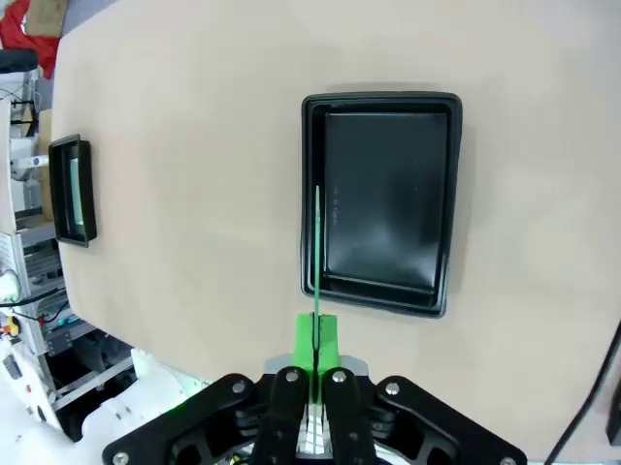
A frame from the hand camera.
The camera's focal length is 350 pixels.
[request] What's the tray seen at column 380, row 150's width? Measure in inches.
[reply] The real width of the tray seen at column 380, row 150 is roughly 5.2 inches.
